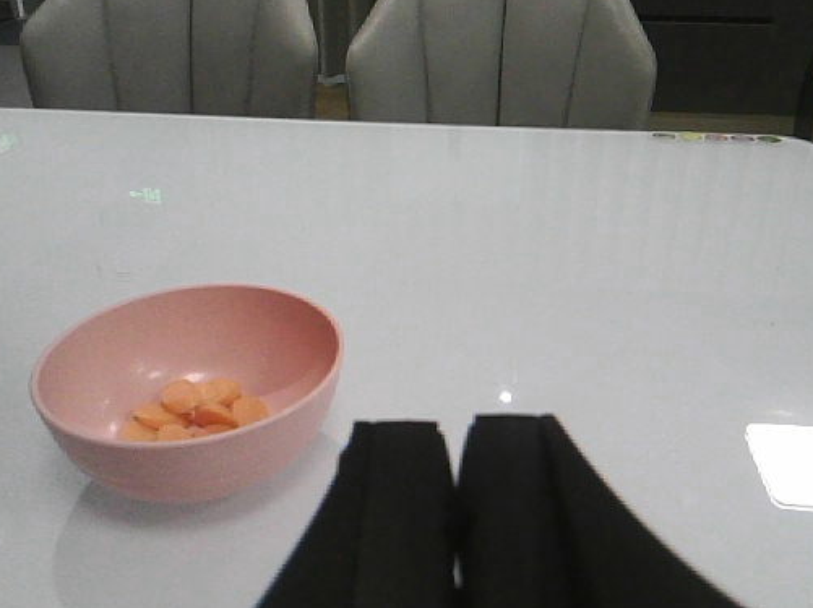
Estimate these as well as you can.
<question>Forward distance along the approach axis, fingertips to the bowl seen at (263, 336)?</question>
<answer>0.281 meters</answer>
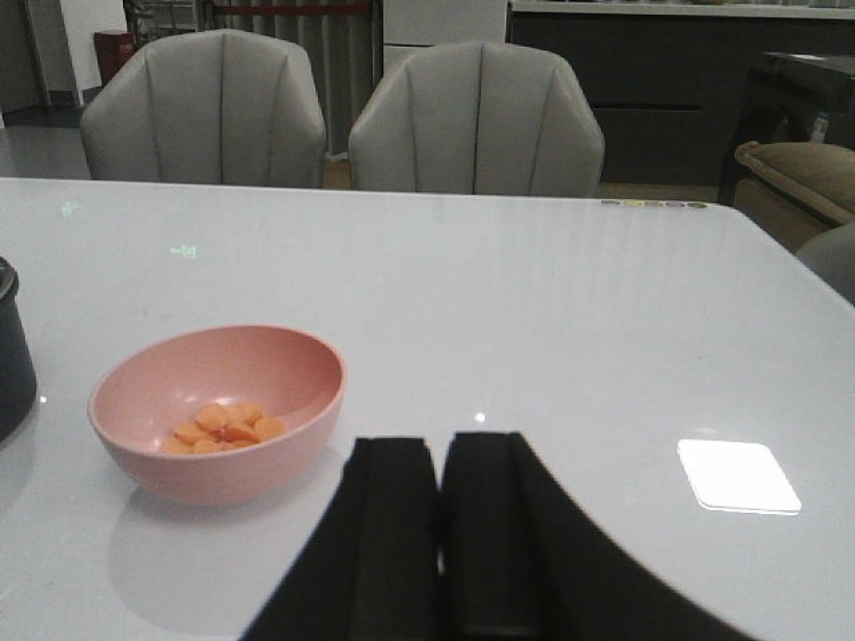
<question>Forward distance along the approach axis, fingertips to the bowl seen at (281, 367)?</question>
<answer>0.281 meters</answer>
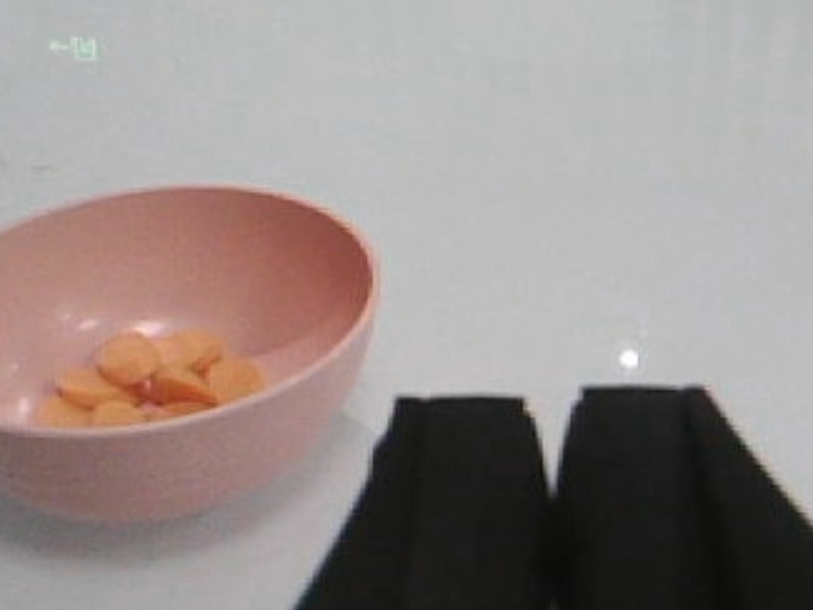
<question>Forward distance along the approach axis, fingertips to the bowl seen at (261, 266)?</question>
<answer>0.282 meters</answer>
